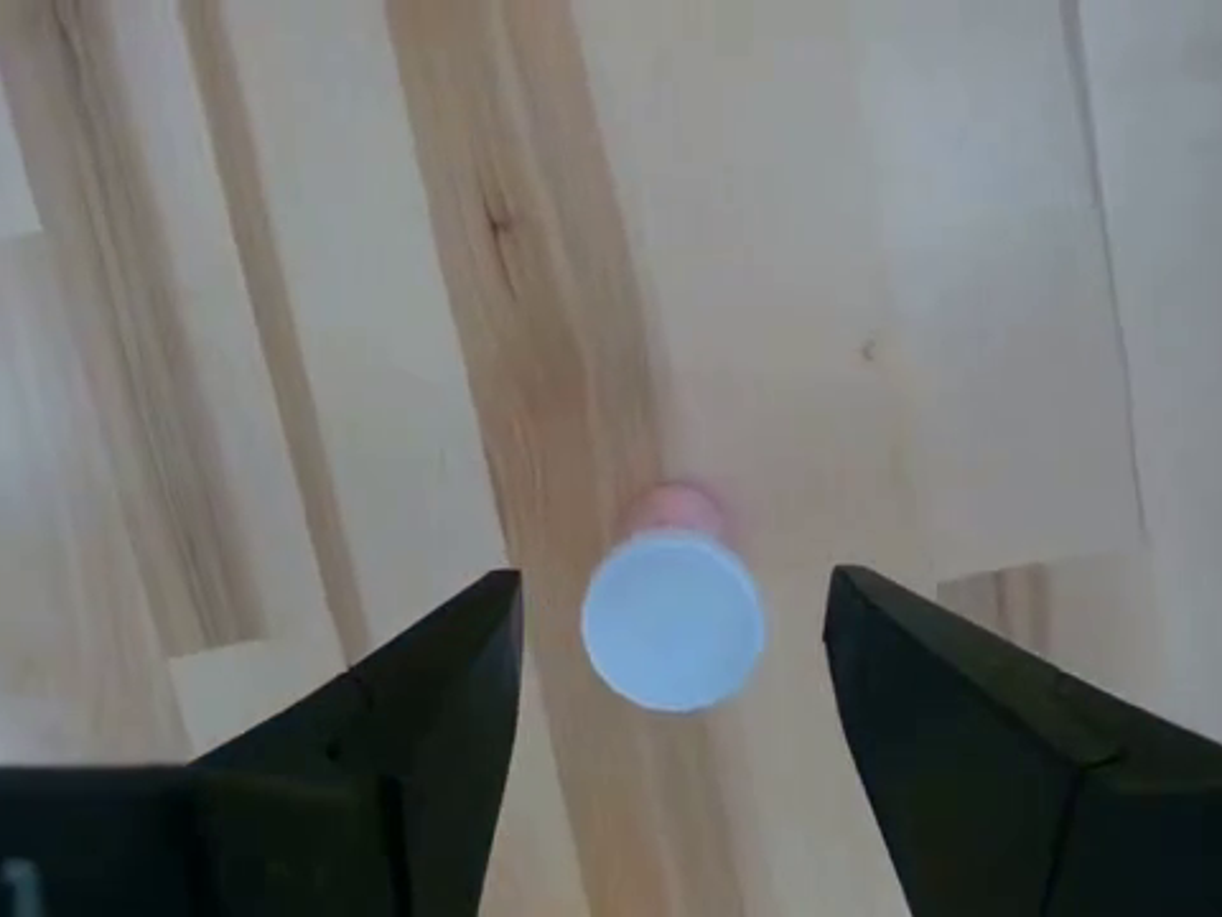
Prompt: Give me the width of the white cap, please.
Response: Somewhere near 2.6 cm.

